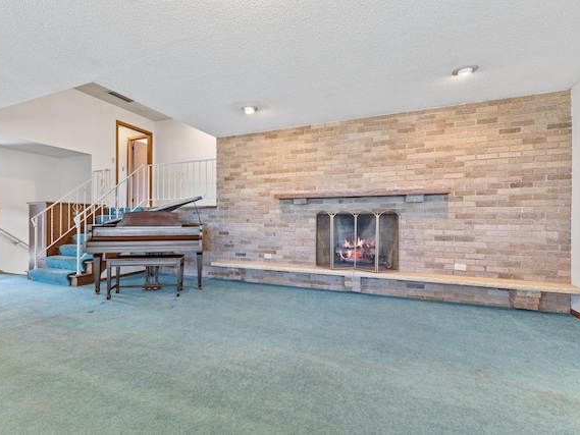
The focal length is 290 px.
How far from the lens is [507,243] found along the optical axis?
341cm

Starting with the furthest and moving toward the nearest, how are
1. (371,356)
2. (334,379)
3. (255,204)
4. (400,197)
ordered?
1. (255,204)
2. (400,197)
3. (371,356)
4. (334,379)

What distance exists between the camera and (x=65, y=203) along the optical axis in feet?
16.2

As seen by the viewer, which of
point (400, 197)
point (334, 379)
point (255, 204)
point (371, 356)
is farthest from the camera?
point (255, 204)

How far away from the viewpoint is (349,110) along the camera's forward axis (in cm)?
370

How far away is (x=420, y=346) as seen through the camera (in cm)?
226

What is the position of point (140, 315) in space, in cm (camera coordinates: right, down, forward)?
(-153, 100, 287)

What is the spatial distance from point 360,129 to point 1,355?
4.25m

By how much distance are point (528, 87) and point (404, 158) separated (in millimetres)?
1368

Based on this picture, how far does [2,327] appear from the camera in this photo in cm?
247

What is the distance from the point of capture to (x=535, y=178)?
10.8 feet

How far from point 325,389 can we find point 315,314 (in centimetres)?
136

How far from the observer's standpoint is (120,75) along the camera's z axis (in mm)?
2672

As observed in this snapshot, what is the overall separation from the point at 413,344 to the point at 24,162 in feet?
23.9

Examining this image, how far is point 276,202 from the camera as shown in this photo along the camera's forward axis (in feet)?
14.6

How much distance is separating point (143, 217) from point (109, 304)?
121 cm

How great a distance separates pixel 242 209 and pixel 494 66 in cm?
353

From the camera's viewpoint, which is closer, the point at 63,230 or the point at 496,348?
the point at 496,348

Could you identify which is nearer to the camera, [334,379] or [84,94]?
[334,379]

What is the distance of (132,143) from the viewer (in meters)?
6.77

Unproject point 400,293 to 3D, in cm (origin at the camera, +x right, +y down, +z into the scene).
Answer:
(142, 99, 378)

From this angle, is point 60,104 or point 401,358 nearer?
point 401,358

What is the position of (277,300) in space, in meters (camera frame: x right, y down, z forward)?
(-0.16, 1.02, 3.53)
